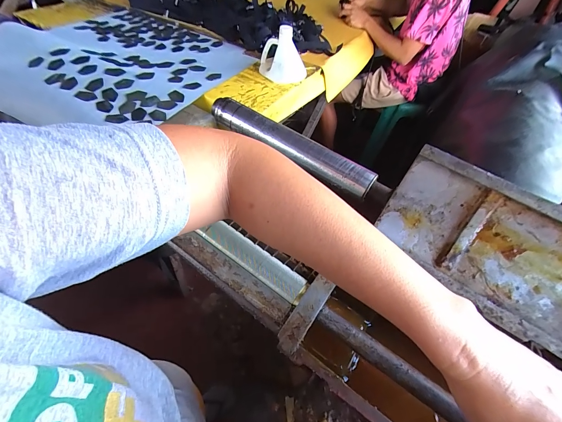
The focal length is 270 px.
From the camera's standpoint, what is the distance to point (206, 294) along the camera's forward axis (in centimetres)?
130.6

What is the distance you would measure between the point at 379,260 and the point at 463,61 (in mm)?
2032

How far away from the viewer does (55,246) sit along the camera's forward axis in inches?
5.69

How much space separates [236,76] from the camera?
905 mm

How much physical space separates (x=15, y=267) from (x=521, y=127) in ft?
3.828

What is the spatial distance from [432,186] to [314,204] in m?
0.158

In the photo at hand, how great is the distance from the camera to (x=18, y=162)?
13.1cm

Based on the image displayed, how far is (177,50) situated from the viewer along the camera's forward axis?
104.6 centimetres

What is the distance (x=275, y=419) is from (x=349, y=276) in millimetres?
1143

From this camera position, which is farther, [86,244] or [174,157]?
[174,157]

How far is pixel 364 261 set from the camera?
0.602 ft

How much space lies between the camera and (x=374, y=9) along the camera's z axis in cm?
144.5

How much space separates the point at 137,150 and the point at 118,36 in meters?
1.250

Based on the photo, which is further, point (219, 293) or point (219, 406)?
point (219, 293)

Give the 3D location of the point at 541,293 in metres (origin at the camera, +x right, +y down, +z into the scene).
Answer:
(0.240, 0.076, 0.252)

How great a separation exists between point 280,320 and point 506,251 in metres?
0.231

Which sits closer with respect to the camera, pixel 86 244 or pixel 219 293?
pixel 86 244

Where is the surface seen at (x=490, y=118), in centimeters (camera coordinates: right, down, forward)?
(81.6, -36.0, 106.7)

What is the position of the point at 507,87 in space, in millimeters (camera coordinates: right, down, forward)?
(880, -479, 1065)

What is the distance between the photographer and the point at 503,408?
0.160 m

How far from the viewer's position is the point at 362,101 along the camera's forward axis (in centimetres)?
152.1

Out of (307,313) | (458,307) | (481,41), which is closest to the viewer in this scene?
(458,307)

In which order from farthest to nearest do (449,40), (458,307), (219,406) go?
(449,40) → (219,406) → (458,307)
